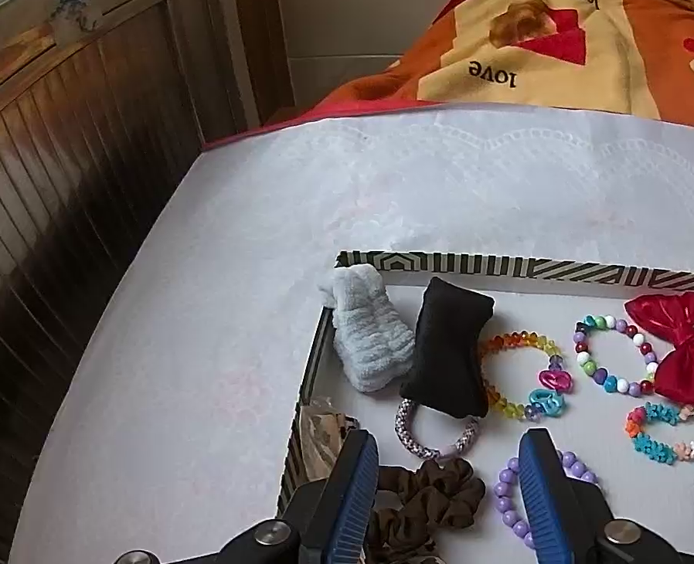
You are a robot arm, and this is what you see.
How far do you reckon the spot at pixel [84, 394] is from the spot at pixel [611, 165]?
A) 100 millimeters
B) 173 millimeters
C) 512 millimeters
D) 297 millimeters
C)

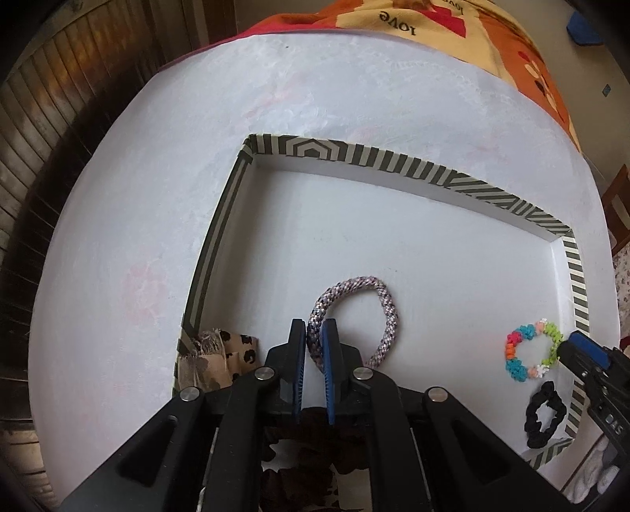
How far do you reckon the spot at pixel [379, 279] is from the spot at pixel [514, 224]?
A) 162 millimeters
B) 324 millimeters
A)

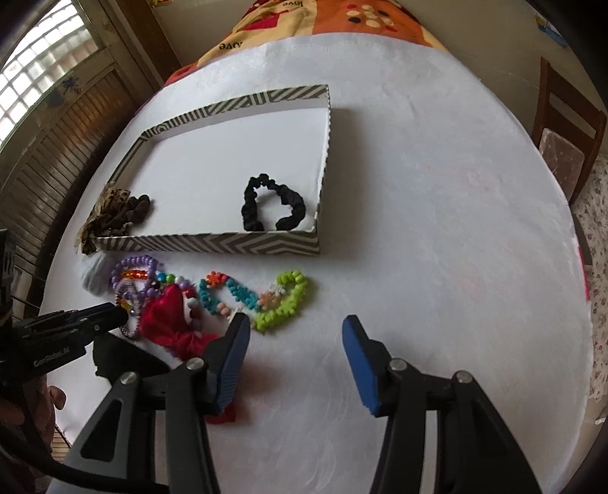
How far do you reckon the spot at pixel [262, 315] is from the spot at pixel [281, 379]?
A) 30 millimeters
B) 47 millimeters
B)

